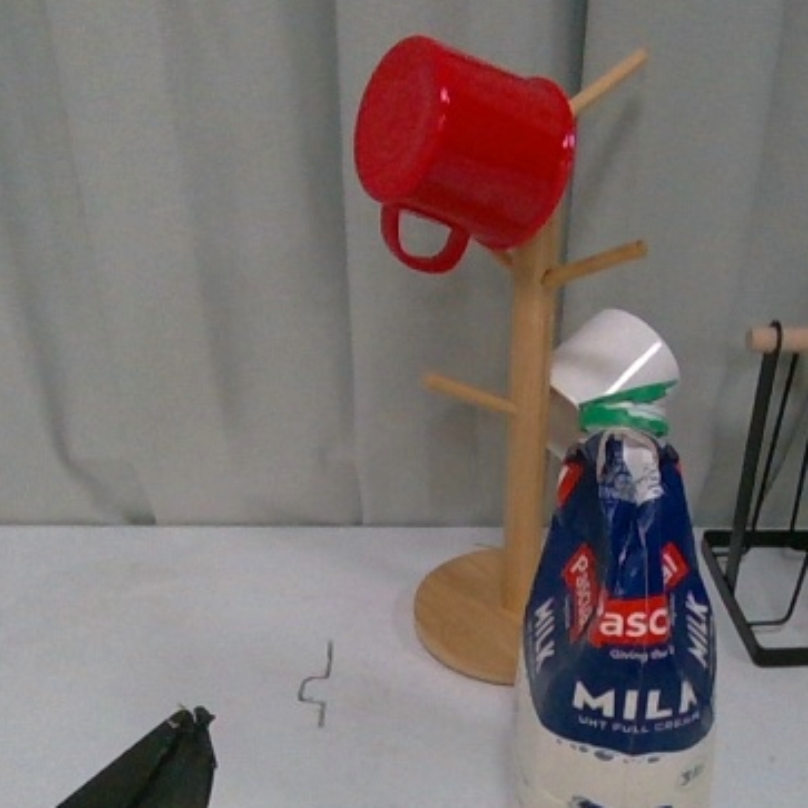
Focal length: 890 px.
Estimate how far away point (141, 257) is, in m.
0.494
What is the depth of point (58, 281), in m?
0.514
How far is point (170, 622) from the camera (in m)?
0.538
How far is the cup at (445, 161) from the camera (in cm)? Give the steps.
Real size: about 8.8 cm
Opposite edges: (357, 131), (557, 200)
Apparent size = sqrt((557 - 357)^2 + (200 - 131)^2) = 212 px
Distance from the camera = focal length * real size / apparent size = 890 * 8.8 / 212 = 36.9 cm
